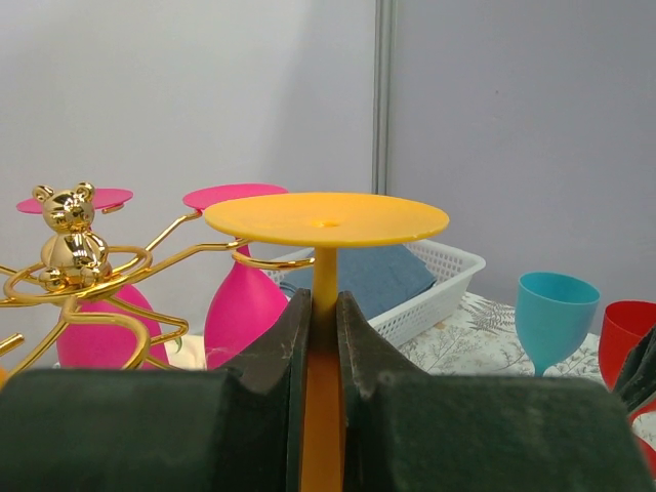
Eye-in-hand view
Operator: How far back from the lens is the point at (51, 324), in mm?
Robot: Around 530 millimeters
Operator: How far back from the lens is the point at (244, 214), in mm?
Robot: Around 122 millimeters
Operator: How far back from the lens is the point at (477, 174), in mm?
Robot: Around 787 millimeters
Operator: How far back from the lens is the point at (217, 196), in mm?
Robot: Around 291 millimeters
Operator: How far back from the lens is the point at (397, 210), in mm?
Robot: Around 131 millimeters
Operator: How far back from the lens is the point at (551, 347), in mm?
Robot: Around 449 millimeters
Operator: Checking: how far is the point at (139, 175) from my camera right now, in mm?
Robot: Around 564 millimeters
